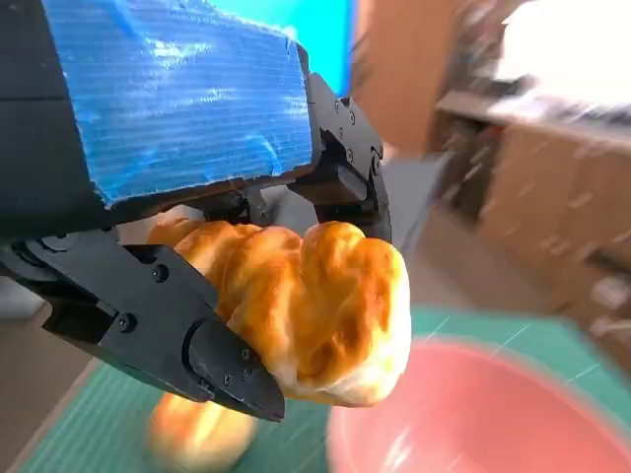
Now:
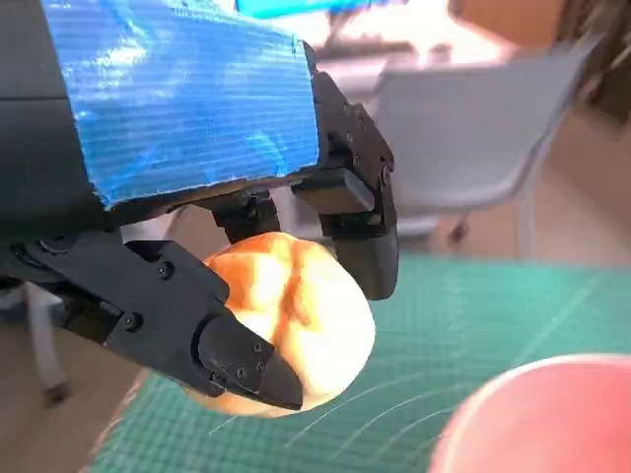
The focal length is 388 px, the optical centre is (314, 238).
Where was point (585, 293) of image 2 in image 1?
[441, 327]
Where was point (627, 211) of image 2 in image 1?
[479, 292]
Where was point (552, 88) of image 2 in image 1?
[422, 185]
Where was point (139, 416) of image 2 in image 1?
[77, 416]
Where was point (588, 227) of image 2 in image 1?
[451, 303]
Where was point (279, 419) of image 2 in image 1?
hidden
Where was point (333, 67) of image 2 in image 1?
hidden
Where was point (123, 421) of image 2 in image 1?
[60, 420]
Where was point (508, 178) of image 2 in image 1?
hidden
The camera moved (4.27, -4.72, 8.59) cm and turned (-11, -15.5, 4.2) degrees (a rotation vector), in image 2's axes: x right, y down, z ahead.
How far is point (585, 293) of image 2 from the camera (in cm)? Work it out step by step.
In image 1: (441, 327)
Lens distortion: small
Corrected for the turn = (441, 327) rotated by (11, 15.5, -4.2) degrees = (571, 243)
Shift in y = 243 - 293 = -50 px
Pixels from centre = 243 - 238 = 5 px
Depth = (focal length · move down - pixels from centre · move ahead) / shift = (388 · (-4.72) - 5 · 8.59) / (-50) = (-1831.36 - 42.95) / (-50) = -1874.31 / (-50) = 37.5 cm
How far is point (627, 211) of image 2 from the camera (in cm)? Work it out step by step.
In image 1: (479, 292)
Lens distortion: small
Corrected for the turn = (479, 292) rotated by (11, 15.5, -4.2) degrees = (623, 201)
Shift in y = 201 - 211 = -10 px
Pixels from centre = 201 - 238 = -37 px
Depth = (focal length · move down - pixels from centre · move ahead) / shift = (388 · (-4.72) - (-37) · 8.59) / (-10) = (-1831.36 - (-317.83)) / (-10) = -1513.53 / (-10) = 151.4 cm
